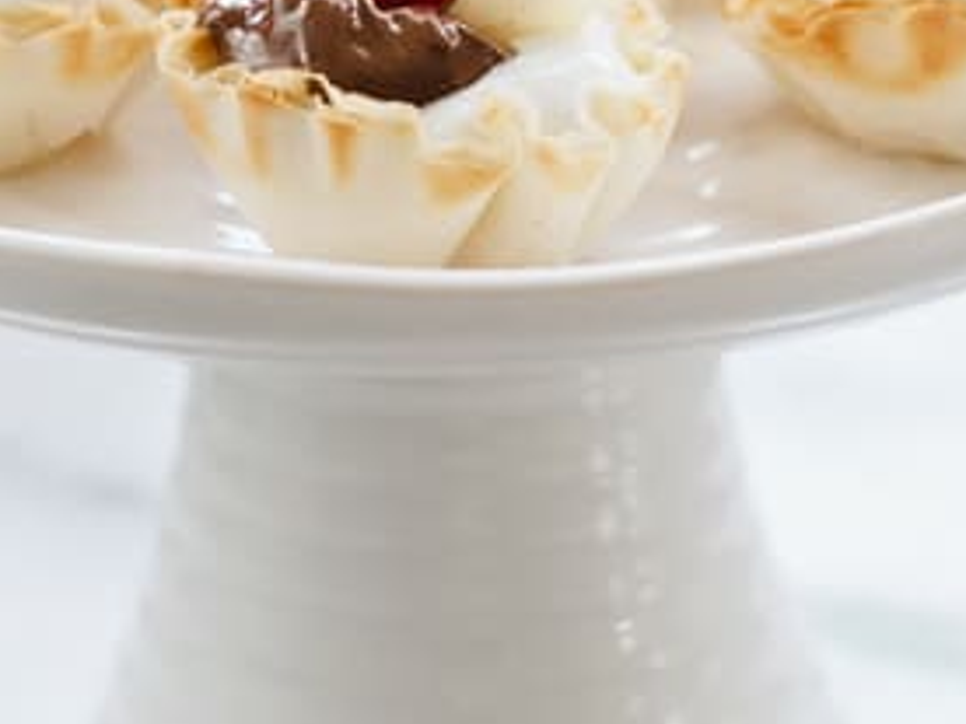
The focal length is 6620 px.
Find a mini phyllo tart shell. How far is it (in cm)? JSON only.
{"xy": [439, 152], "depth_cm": 57.2}
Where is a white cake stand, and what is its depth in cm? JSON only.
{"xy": [456, 522], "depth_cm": 61.4}
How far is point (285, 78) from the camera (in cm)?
57.7
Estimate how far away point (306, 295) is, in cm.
55.3
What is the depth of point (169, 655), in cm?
63.3
